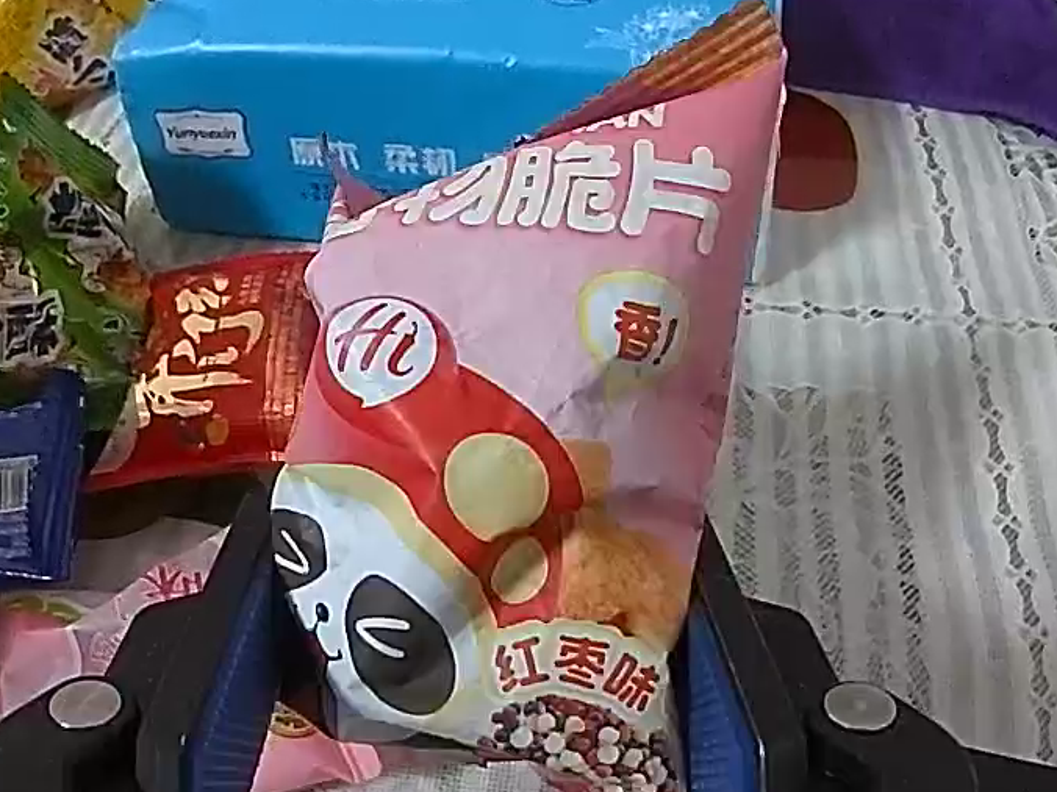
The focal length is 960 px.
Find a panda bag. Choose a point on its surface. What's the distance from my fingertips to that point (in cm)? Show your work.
Where the fingertips would meet: pixel (482, 541), depth ≈ 12.9 cm
Panda bag: pixel (515, 402), depth ≈ 9.1 cm
Forward = object depth - fingertip depth = 9.1 - 12.9 = -3.8 cm
Right of the fingertips ≈ 0.3 cm
Down from the fingertips ≈ -2.5 cm
Straight-line distance = √(forward² + right² + down²) = √((-3.8)² + 0.3² + (-2.5)²) = 4.6 cm
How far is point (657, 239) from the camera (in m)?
0.096
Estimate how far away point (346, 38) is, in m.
0.203
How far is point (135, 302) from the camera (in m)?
0.209
